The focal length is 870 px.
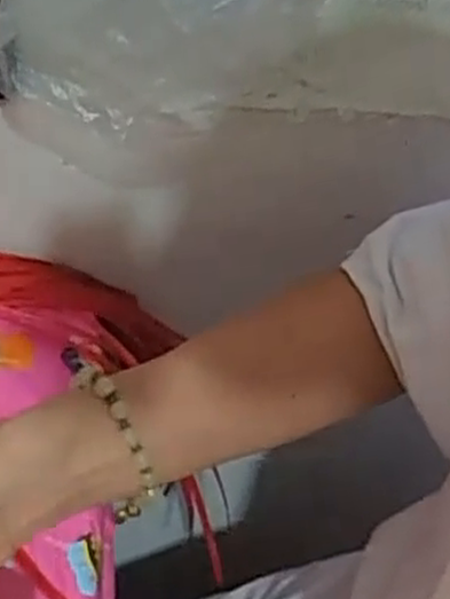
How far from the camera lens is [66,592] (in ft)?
1.420

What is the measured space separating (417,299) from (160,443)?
0.132m

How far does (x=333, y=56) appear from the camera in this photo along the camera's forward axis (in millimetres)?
507

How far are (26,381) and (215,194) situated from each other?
15.4 centimetres

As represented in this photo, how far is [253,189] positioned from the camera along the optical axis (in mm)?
518

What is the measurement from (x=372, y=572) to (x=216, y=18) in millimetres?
294

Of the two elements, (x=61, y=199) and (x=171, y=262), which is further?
(x=171, y=262)

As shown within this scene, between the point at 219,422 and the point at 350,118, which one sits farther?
the point at 350,118

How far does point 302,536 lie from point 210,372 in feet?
0.890

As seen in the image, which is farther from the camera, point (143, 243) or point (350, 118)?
point (143, 243)

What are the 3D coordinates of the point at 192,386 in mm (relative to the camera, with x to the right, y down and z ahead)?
(-14, 36, 372)

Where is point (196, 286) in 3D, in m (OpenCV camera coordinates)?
(-0.019, -0.009, 0.580)

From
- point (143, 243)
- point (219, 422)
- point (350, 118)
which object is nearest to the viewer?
point (219, 422)

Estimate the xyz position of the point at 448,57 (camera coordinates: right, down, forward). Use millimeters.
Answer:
(136, -148, 531)

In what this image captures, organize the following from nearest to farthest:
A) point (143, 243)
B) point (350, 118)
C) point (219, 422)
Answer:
1. point (219, 422)
2. point (350, 118)
3. point (143, 243)

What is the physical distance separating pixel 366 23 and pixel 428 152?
0.292ft

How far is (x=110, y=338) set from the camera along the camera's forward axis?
1.688ft

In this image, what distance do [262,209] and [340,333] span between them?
5.65 inches

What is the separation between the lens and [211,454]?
0.389 metres

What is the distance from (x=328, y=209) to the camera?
1.761 feet

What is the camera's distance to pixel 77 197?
507 mm

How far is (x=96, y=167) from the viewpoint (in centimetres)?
48.8

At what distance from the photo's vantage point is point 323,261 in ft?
1.871
